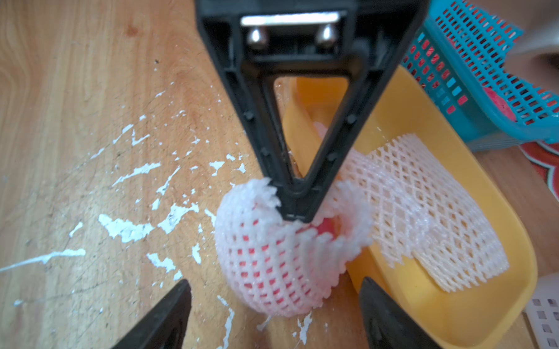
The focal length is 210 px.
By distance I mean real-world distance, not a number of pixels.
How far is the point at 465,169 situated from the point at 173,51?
341 millimetres

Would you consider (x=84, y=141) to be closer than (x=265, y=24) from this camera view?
No

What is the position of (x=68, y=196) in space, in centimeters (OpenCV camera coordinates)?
(-16.1, 1.6, 15.7)

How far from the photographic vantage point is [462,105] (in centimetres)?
20.8

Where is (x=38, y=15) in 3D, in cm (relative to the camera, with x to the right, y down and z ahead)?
(-24.9, -15.4, 20.8)

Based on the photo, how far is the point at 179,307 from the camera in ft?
0.28

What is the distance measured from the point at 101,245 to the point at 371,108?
19.3 cm

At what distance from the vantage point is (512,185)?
0.33m

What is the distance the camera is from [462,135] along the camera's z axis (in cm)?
21.9

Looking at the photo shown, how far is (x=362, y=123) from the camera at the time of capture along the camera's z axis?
0.07 metres

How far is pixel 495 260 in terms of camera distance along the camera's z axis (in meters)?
0.18

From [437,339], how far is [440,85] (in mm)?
220

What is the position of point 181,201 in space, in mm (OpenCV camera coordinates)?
(-84, 22, 179)

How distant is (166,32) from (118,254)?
0.781 ft

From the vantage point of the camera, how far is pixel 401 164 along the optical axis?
0.21m

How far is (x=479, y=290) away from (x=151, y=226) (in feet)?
0.90

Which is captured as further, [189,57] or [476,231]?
[189,57]

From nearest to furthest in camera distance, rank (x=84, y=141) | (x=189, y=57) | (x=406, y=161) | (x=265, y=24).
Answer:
(x=265, y=24) < (x=84, y=141) < (x=406, y=161) < (x=189, y=57)

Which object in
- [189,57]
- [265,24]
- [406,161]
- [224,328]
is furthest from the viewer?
[189,57]

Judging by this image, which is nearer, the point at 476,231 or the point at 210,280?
the point at 210,280

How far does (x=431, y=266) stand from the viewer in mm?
196

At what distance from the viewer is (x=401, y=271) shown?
209 mm
